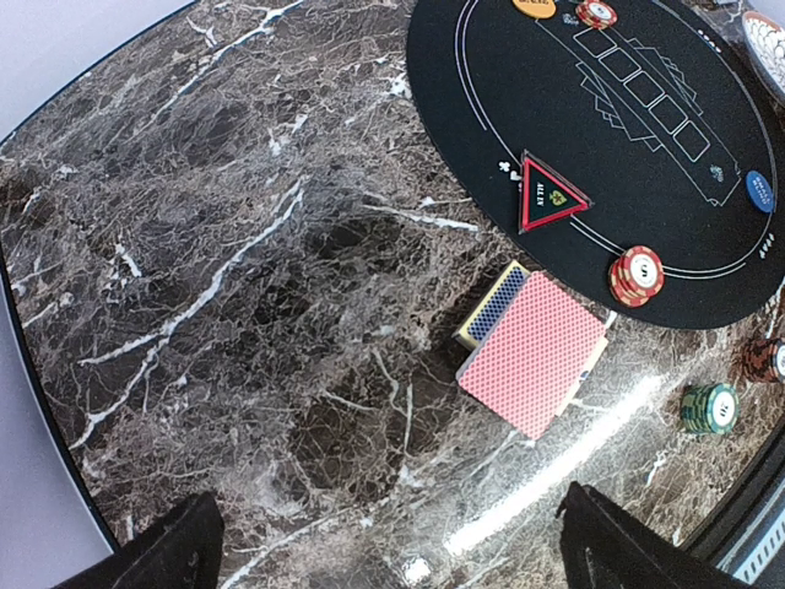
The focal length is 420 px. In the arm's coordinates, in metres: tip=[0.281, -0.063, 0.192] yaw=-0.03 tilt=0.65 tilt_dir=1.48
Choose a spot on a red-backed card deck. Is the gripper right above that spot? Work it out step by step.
Red-backed card deck: at (524, 367)
Where the gripper would land: (377, 440)
Error right in the image ≈ 0.089 m
Error up in the image ≈ 0.044 m
Image right, in the arm's axes = (cos(yaw), sin(yaw)) = (cos(-0.03), sin(-0.03)) = (1.000, -0.030)
Image up, in the arm's axes = (-sin(yaw), cos(yaw)) = (0.030, 1.000)
Move = error right × image right + error up × image up = 0.089 × (1.000, -0.030) + 0.044 × (0.030, 1.000) = (0.090, 0.041) m
Target = tip + move = (0.281, -0.063) + (0.090, 0.041) = (0.371, -0.022) m
Length of the move = √(0.090² + 0.041²) = 0.099 m
Lined up (within 0.02 m)? 0.099 ≥ 0.02, so no
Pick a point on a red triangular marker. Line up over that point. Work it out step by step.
Red triangular marker: at (552, 199)
Where the gripper would land: (377, 440)
Error right in the image ≈ 0.135 m
Error up in the image ≈ 0.170 m
Image right, in the arm's axes = (cos(yaw), sin(yaw)) = (cos(-0.03), sin(-0.03)) = (1.000, -0.030)
Image up, in the arm's axes = (-sin(yaw), cos(yaw)) = (0.030, 1.000)
Move = error right × image right + error up × image up = 0.135 × (1.000, -0.030) + 0.170 × (0.030, 1.000) = (0.140, 0.166) m
Target = tip + move = (0.281, -0.063) + (0.140, 0.166) = (0.421, 0.103) m
Length of the move = √(0.140² + 0.166²) = 0.217 m
Already lined up (within 0.02 m)? 0.217 ≥ 0.02, so no
